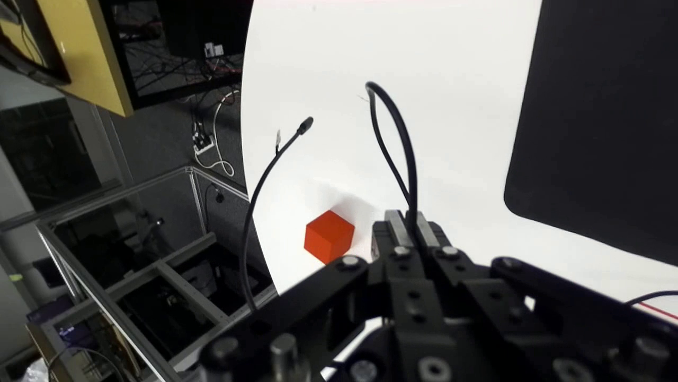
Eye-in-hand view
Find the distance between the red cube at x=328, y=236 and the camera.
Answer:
0.54 metres
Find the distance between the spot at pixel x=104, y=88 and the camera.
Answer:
1.11 metres
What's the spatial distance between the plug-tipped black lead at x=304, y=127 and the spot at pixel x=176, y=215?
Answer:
3.70 metres
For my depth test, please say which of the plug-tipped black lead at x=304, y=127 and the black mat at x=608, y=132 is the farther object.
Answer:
the plug-tipped black lead
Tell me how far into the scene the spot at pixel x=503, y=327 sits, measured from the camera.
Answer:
0.09 metres
